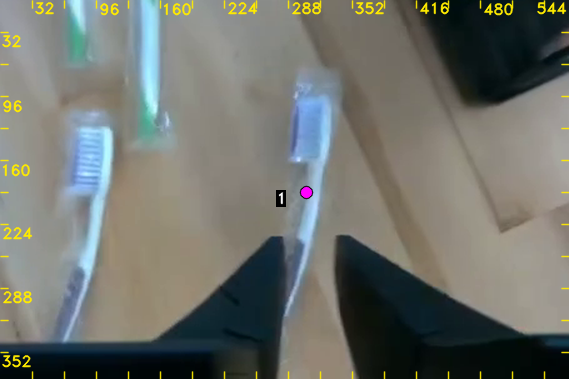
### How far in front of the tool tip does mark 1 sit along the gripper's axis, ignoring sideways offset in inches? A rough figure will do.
4 inches.

